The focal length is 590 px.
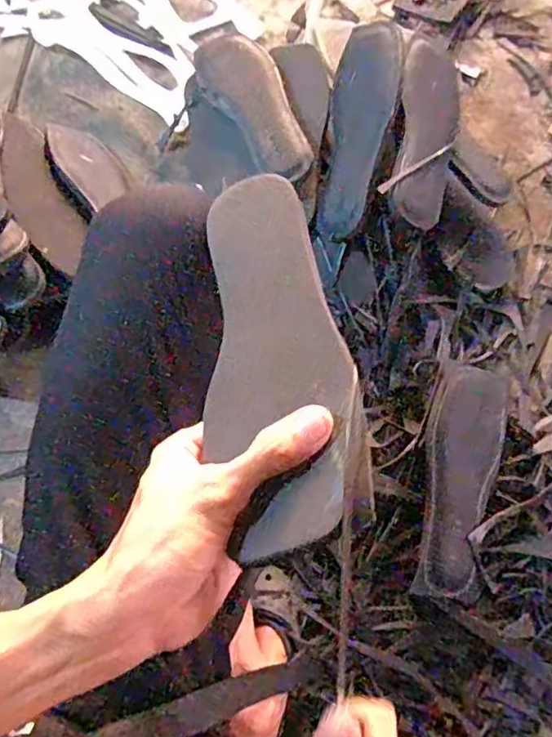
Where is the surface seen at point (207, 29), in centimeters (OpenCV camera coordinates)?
(-9.6, -47.8, 83.5)

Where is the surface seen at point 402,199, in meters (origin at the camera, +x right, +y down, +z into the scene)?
(0.140, -0.186, 0.653)

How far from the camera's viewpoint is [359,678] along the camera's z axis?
0.58 m

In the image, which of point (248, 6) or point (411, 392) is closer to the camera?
point (411, 392)

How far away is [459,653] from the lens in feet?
1.99

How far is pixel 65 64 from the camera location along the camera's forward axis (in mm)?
804

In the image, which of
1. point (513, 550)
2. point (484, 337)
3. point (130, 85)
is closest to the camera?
point (513, 550)

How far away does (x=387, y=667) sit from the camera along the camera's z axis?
1.928 ft

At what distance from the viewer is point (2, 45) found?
803mm

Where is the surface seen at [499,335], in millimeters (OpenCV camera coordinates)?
(267, -39, 708)

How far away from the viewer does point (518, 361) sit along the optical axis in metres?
0.70

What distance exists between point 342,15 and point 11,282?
59.9 cm

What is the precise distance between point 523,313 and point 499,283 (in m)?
0.05

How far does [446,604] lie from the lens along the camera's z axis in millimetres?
616

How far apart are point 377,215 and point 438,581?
39.5 centimetres

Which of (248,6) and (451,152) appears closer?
(451,152)

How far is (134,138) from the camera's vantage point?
0.79 m

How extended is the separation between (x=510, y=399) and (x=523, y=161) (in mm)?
333

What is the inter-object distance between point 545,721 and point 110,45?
3.149 feet

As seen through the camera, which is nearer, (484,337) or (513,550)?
(513,550)

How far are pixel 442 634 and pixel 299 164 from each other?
526 millimetres

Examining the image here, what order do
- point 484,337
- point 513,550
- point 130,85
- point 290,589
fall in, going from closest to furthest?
point 290,589, point 513,550, point 484,337, point 130,85

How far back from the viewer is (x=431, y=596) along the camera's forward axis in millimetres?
613
